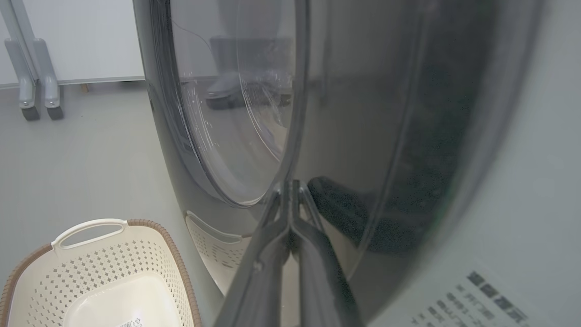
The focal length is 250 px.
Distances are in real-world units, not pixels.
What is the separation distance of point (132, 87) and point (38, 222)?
2.652ft

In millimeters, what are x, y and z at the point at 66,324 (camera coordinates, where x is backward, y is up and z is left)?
(-418, -273, 380)

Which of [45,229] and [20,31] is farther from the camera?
[20,31]

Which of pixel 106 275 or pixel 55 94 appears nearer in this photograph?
pixel 106 275

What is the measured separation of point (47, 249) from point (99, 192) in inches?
11.65

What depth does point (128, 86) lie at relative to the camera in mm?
1165

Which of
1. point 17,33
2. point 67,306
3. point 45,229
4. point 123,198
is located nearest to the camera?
point 67,306

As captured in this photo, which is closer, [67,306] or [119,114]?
[67,306]

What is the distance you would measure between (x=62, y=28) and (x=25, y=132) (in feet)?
1.380

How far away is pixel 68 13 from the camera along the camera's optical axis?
86.6 cm

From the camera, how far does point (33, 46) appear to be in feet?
2.866

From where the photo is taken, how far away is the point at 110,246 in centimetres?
43.1

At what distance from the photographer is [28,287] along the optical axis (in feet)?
1.282

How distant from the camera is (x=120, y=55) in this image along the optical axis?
1033 millimetres

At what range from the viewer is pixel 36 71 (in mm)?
934

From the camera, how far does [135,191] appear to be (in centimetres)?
66.8

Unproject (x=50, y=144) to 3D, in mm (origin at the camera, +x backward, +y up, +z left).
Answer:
(-745, 58, 730)

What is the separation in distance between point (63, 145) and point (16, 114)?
0.265 m

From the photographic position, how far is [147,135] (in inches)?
34.59

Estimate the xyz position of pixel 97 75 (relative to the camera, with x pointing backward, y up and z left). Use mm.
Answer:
(-1036, 370, 813)

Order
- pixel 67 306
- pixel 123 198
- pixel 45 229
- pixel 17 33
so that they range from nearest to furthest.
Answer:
pixel 67 306 < pixel 45 229 < pixel 123 198 < pixel 17 33

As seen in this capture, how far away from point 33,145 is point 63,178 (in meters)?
0.188

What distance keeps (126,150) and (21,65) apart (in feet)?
1.907
